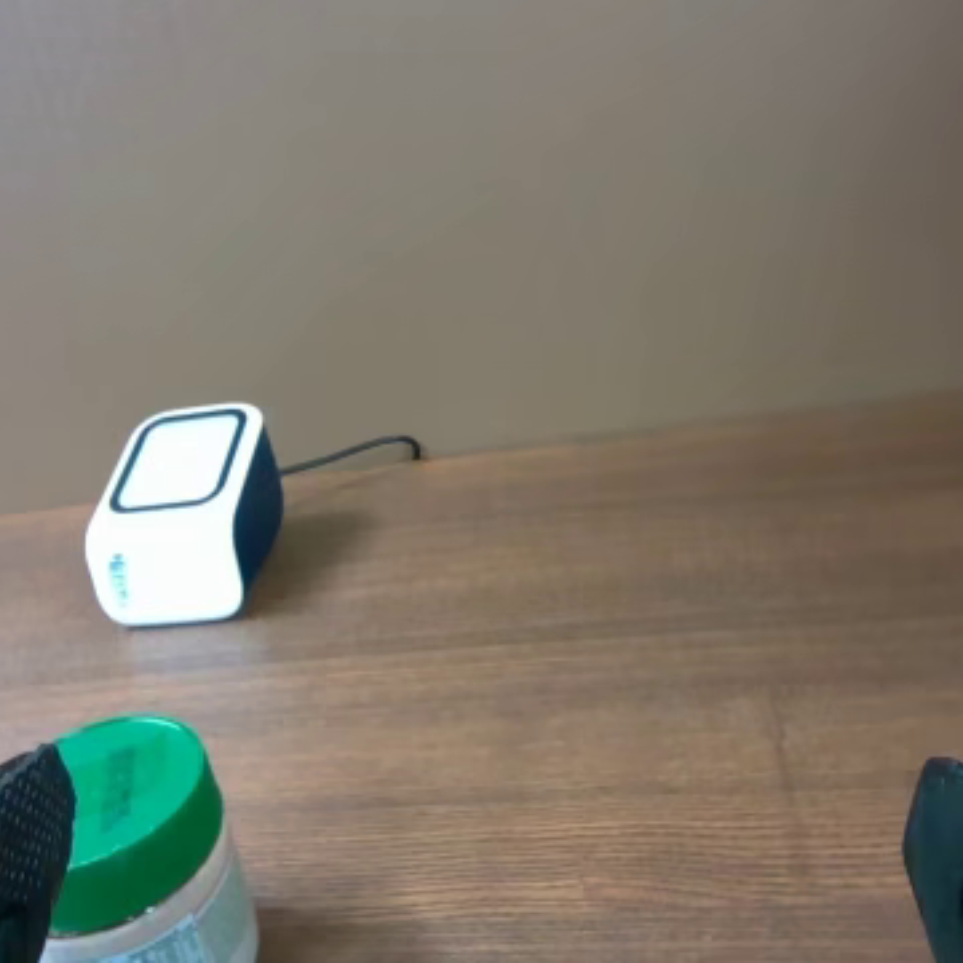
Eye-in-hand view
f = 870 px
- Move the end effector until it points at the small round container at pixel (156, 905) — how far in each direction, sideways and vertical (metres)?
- left by 0.092 m and down by 0.134 m
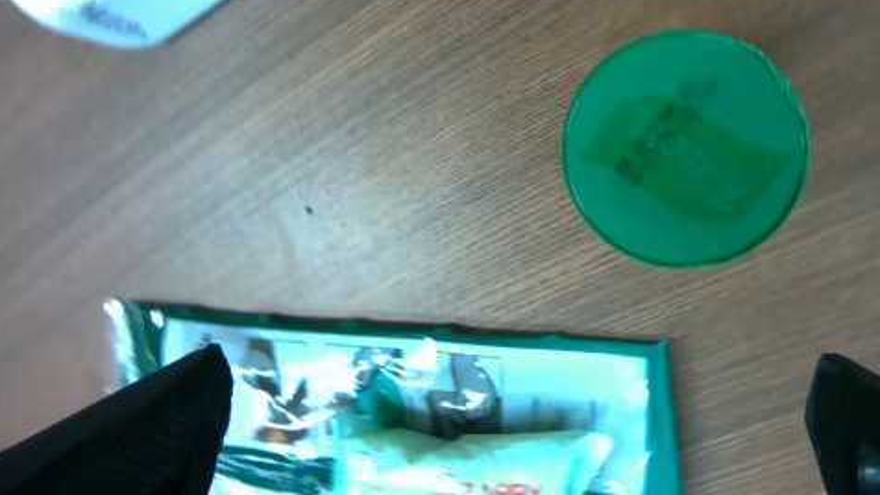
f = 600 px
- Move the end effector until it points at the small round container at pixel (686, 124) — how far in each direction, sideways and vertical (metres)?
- right by 0.043 m and up by 0.014 m
